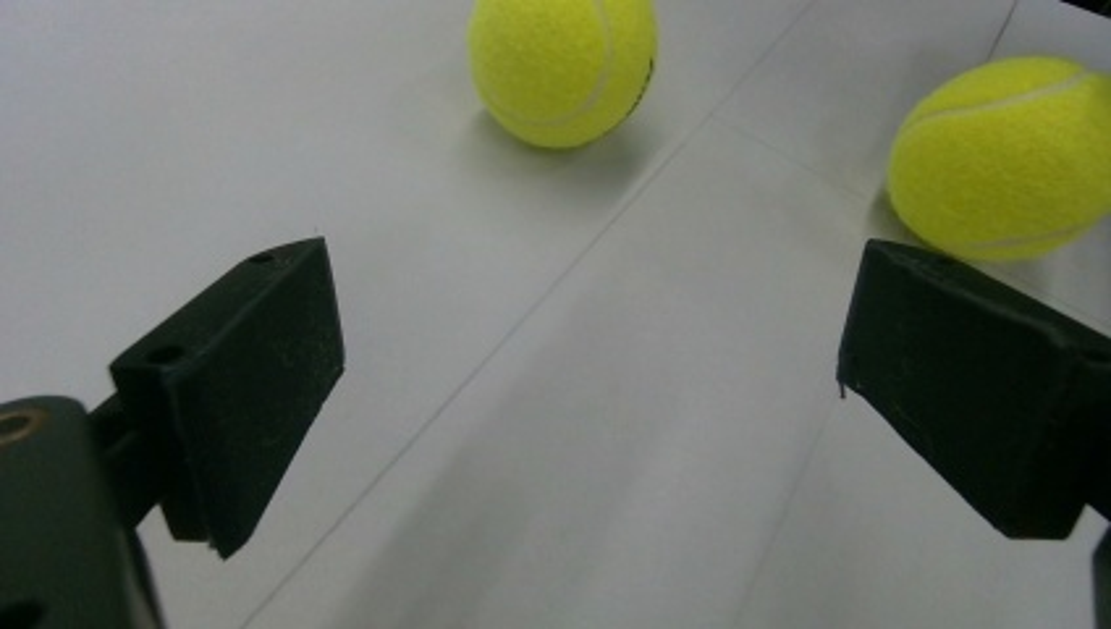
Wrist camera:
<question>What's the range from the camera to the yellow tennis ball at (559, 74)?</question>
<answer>I'd estimate 0.176 m.</answer>
